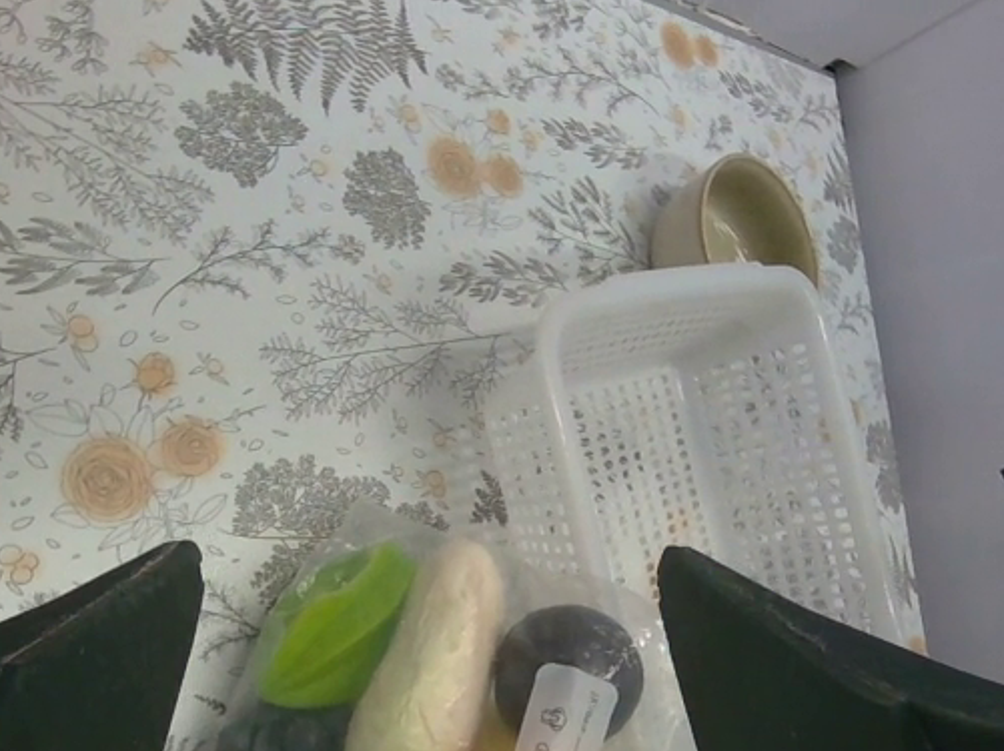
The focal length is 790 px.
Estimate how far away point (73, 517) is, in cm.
34.6
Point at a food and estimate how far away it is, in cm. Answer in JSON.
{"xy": [417, 713], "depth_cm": 31.9}
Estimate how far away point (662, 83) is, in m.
0.627
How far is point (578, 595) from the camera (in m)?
0.368
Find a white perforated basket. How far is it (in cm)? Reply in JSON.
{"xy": [676, 411], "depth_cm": 57.6}
